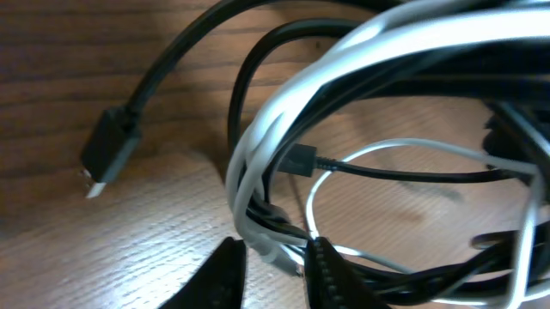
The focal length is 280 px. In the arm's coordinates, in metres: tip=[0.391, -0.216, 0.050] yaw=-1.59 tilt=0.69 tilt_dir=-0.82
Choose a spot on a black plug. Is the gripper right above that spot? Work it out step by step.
Black plug: pixel (115, 137)
Spot straight below the gripper: (219, 220)
Error right in the image: about -0.047 m
Error up in the image: about 0.039 m
Image right, in the arm's axes = (cos(yaw), sin(yaw)) = (cos(-1.59), sin(-1.59)) = (-0.019, -1.000)
Image up, in the arm's axes = (-sin(yaw), cos(yaw)) = (1.000, -0.019)
Move = error right * image right + error up * image up = -0.047 * (-0.019, -1.000) + 0.039 * (1.000, -0.019) = (0.040, 0.046) m
Target = tip + move = (0.391, -0.216) + (0.040, 0.046) = (0.431, -0.170) m
Length of the move = sqrt(0.040^2 + 0.046^2) = 0.061 m
Lined up (within 0.02 m)? 0.061 >= 0.02, so no
